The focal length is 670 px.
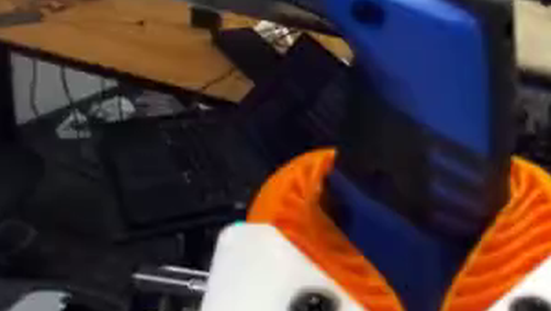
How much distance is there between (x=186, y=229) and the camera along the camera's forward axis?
989 mm

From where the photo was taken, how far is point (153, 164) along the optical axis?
1.102m

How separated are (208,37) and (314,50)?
825mm

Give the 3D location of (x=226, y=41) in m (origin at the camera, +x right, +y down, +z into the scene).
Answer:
(-0.125, -0.307, 1.843)

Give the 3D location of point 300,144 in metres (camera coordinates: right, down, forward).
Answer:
(0.040, -0.017, 1.063)

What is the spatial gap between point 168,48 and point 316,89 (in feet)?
2.693

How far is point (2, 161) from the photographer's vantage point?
6.160 feet

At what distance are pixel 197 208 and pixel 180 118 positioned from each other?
0.275 m

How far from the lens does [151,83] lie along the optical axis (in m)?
1.645

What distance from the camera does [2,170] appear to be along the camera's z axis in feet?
6.046

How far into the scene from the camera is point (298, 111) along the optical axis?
109.7cm

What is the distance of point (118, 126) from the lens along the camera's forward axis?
1.208 m

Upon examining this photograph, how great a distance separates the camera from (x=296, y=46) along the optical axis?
1164 mm

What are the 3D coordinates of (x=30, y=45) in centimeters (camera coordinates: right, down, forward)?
(-58.7, -27.3, 176.8)

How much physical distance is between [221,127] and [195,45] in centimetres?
69.1

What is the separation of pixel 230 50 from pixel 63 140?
1.242 m

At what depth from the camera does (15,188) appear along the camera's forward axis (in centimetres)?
178.1
